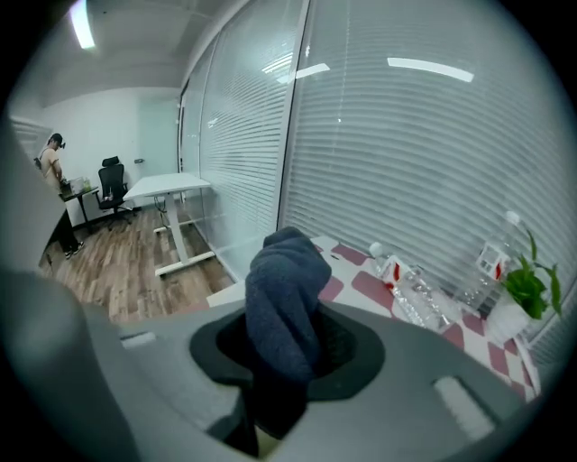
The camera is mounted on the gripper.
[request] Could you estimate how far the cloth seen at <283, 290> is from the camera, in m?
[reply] It's 0.073m away.
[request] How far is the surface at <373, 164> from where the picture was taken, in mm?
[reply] Close to 288mm.
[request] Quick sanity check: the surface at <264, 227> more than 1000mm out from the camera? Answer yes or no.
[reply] no
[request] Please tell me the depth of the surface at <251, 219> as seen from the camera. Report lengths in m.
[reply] About 0.670m.
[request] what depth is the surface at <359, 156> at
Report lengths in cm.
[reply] Roughly 30.5cm.
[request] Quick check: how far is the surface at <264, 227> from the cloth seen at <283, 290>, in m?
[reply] Close to 0.556m.
